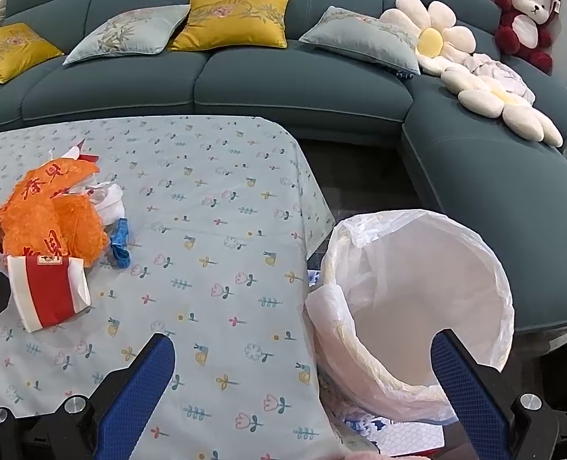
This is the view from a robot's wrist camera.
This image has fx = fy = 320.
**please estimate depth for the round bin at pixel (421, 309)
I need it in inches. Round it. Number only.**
18

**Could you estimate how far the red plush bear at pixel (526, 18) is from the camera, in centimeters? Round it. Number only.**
109

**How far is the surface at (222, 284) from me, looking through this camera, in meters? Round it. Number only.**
0.33

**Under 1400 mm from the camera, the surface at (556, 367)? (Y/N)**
Y.

